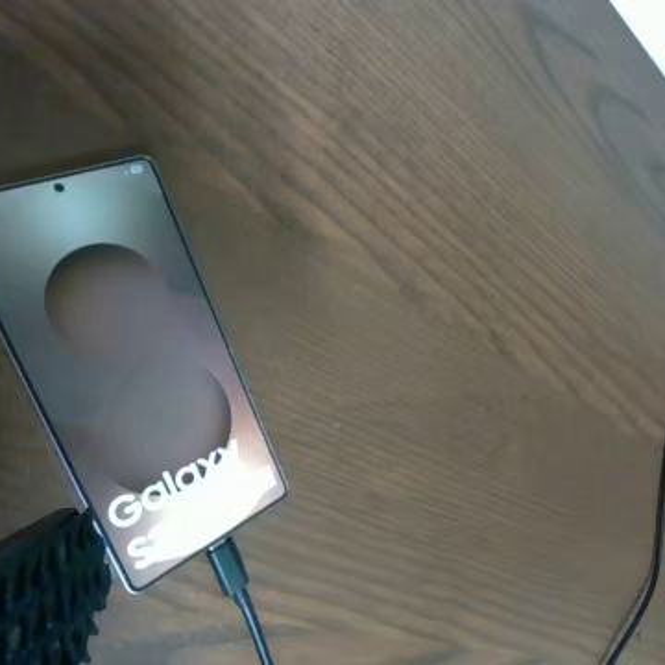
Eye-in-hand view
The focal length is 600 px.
### If the camera were level and pointing due south, would the phone be toward the west or east?
east

### Turned upside down by a half turn, would the image show the phone in its right half?
yes

